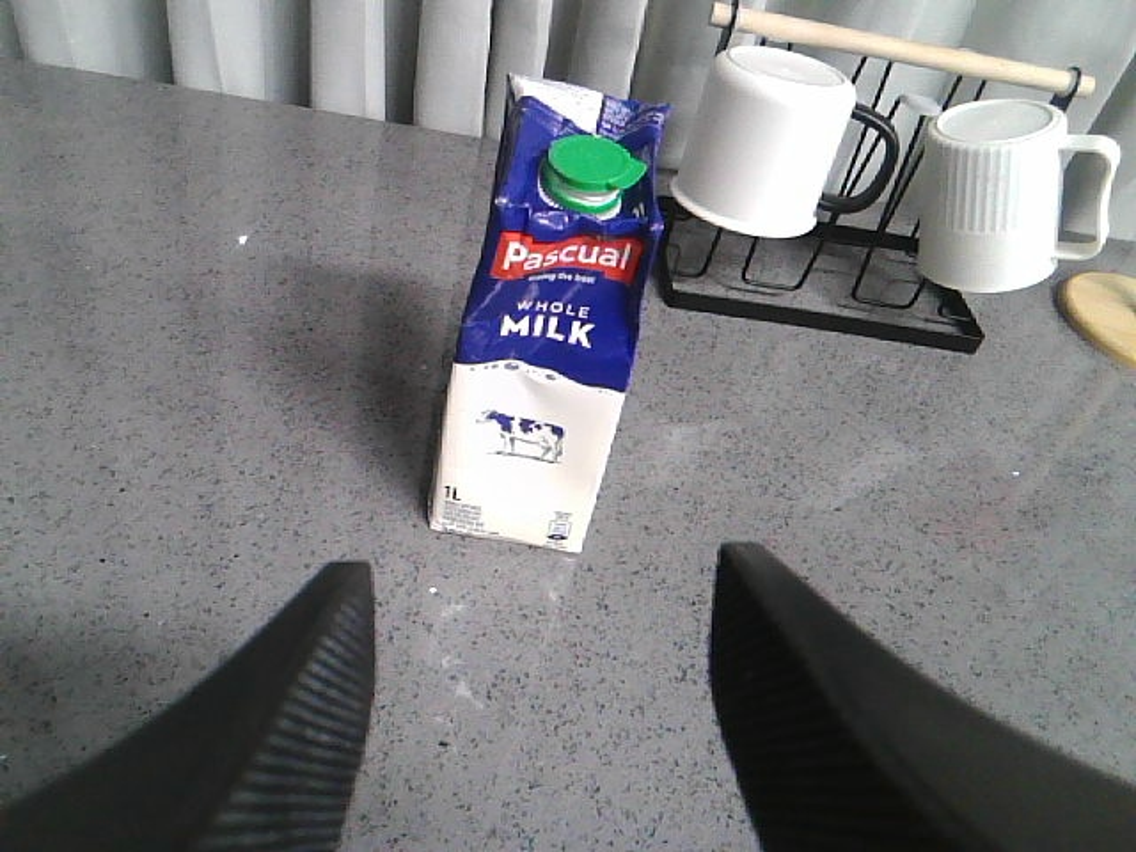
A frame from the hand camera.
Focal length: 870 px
On which side should I place a label so it stays clear of the cup, left or right?
(a) left
(b) right
=> a
Would it be correct to say the green cap at pixel 590,169 sits farther from the lens than the cup?
(a) no
(b) yes
=> a
Which direction should the cup be pushed, away from the camera or toward the camera, so it ends up the same distance from the lens as the green cap at pixel 590,169?
(a) toward the camera
(b) away from the camera
=> a
With image x growing to the right, if the target is the green cap at pixel 590,169 and the gripper is at the cup, is the error (target x minus gripper x) positive or negative?
(a) negative
(b) positive
=> a
